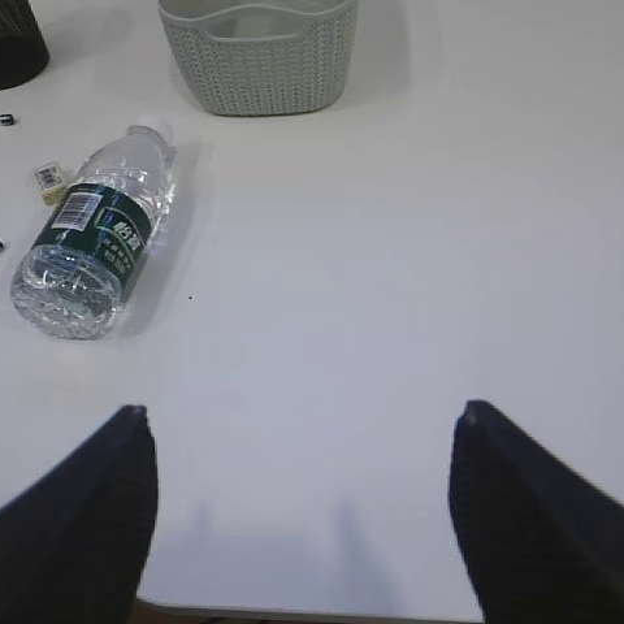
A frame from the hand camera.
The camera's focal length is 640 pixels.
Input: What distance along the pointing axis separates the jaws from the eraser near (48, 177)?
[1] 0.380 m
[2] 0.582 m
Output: [1]
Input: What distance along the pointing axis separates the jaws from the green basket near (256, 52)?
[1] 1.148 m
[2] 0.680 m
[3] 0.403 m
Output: [3]
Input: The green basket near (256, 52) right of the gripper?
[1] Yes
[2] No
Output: [2]
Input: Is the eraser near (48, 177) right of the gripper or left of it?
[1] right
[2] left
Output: [2]
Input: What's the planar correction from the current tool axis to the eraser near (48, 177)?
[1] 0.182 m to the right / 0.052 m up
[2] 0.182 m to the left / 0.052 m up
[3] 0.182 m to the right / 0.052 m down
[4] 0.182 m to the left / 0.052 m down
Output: [4]
